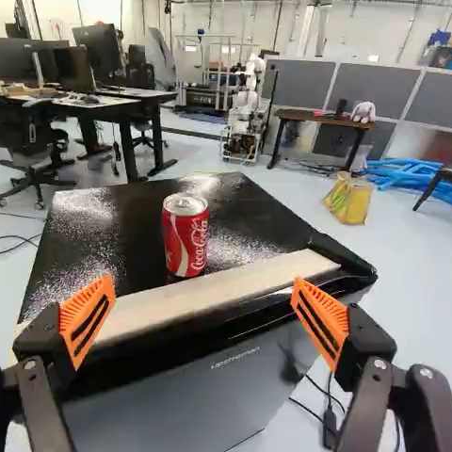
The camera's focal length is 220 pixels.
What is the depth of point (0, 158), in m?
2.71
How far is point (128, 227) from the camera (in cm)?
41.5
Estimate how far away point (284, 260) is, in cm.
35.2
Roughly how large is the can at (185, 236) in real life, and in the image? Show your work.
Physical size ≈ 11.7 cm
Opposite edges: (185, 193), (185, 278)
Size in pixels = 278 − 193 = 85 px
